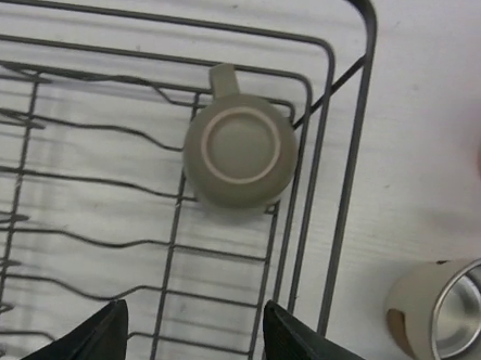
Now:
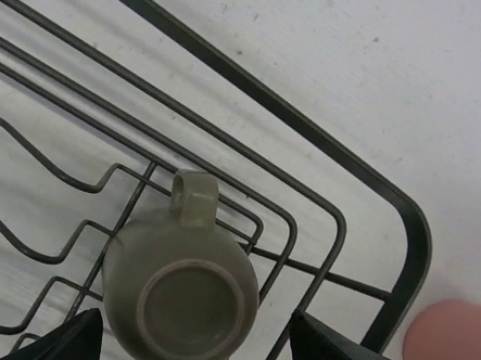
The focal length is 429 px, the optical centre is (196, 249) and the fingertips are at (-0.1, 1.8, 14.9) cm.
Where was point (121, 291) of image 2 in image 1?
[192, 162]
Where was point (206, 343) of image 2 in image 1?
[261, 163]
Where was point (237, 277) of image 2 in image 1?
[262, 110]
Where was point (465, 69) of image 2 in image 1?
out of view
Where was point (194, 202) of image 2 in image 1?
[219, 79]
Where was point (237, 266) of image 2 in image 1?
[259, 104]
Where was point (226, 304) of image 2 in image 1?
[262, 130]
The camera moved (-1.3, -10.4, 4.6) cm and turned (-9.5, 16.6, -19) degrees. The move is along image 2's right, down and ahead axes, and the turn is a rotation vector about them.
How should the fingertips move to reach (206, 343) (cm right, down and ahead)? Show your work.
Same point in image 1: (261, 163)
Lens distortion: small
With the camera's turn undone = (261, 163) rotated by (9.5, -16.6, 19) degrees = (176, 95)
Disparity in y = 95 - 343 = -248 px
Pixels from centre = 95 - 249 = -154 px
Depth = (focal length * move down - pixels from centre * move ahead) / disparity = (429 * (-10.4) - (-154) * 4.6) / (-248) = (-4461.6 - (-708.4)) / (-248) = -3753.2 / (-248) = 15.1 cm
Right of the camera = (x - centre x) * depth / focal length = (206 - 196) * 15.1 / 429 = 0.4 cm
Down from the camera = (y - centre y) * depth / focal length = (343 - 249) * 15.1 / 429 = 3.3 cm
Offset = (right, down, depth) - fingertips = (0.4, 3.3, 15.1) - (-0.1, 1.8, 14.9) = (0.5, 1.5, 0.2) cm
Would the fingertips close on that exact spot? maybe
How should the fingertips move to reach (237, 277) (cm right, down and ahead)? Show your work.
Same point in image 1: (262, 110)
Lens distortion: small
With the camera's turn undone = (262, 110) rotated by (9.5, -16.6, 19) degrees = (195, 41)
Disparity in y = 41 - 277 = -236 px
Pixels from centre = 41 - 249 = -208 px
Depth = (focal length * move down - pixels from centre * move ahead) / disparity = (429 * (-10.4) - (-208) * 4.6) / (-236) = (-4461.6 - (-956.8)) / (-236) = -3504.8 / (-236) = 14.9 cm
Right of the camera = (x - centre x) * depth / focal length = (237 - 196) * 14.9 / 429 = 1.4 cm
Down from the camera = (y - centre y) * depth / focal length = (277 - 249) * 14.9 / 429 = 1.0 cm
Offset = (right, down, depth) - fingertips = (1.4, 1.0, 14.9) - (-0.1, 1.8, 14.9) = (1.5, -0.8, 0.0) cm
Would the fingertips close on that exact spot? maybe
